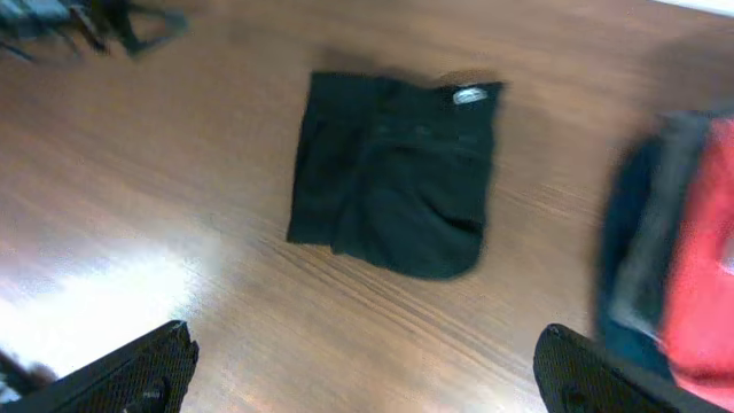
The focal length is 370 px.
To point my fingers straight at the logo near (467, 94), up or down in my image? Up.
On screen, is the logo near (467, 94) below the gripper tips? No.
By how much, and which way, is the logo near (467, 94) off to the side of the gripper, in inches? Right: 4.1 inches.
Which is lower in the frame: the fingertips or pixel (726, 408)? Pixel (726, 408).
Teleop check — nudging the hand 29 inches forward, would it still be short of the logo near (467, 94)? No.
